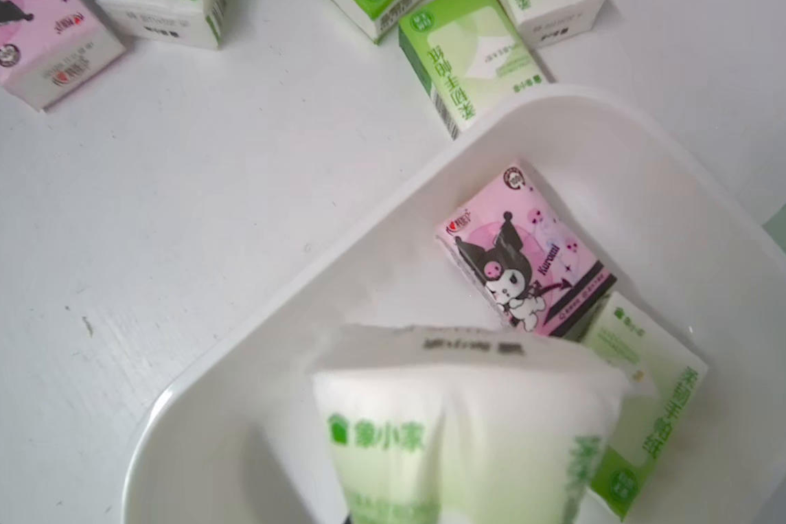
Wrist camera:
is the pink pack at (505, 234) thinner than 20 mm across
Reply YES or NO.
NO
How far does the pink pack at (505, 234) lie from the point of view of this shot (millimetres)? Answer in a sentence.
It's about 208 mm away.
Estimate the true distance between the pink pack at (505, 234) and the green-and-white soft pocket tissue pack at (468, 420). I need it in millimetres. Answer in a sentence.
It comes to 146 mm.
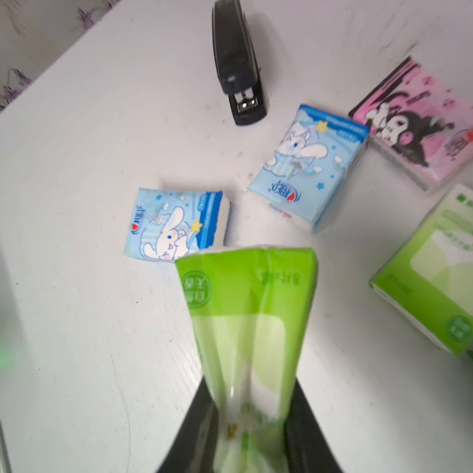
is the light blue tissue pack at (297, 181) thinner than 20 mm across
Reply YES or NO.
NO
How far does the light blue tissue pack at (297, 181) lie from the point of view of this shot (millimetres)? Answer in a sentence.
It's about 176 mm away.
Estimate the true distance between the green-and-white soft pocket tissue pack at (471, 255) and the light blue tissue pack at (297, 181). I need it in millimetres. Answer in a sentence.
It comes to 101 mm.
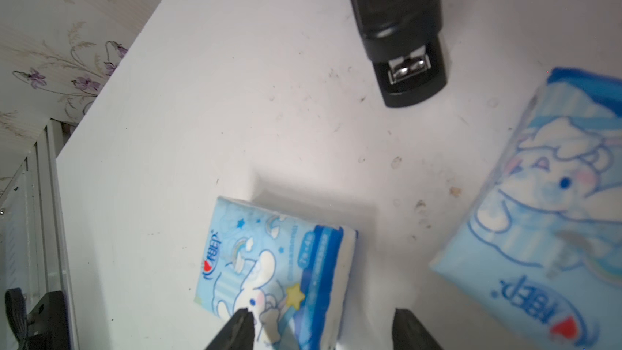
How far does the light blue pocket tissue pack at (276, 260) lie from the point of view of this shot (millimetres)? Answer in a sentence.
It's about 103 mm away.
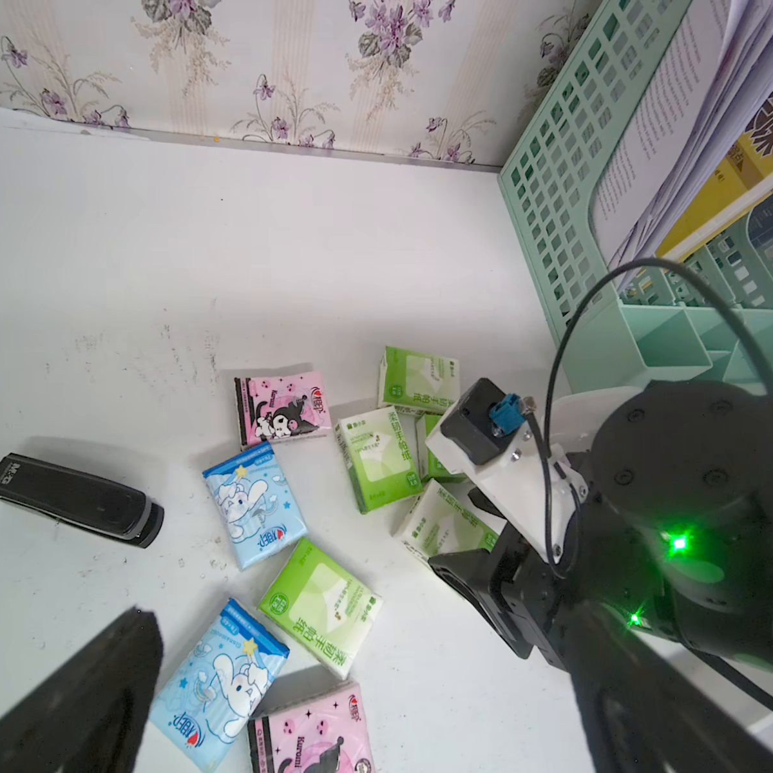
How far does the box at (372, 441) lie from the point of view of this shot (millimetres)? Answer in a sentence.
It's about 360 mm away.
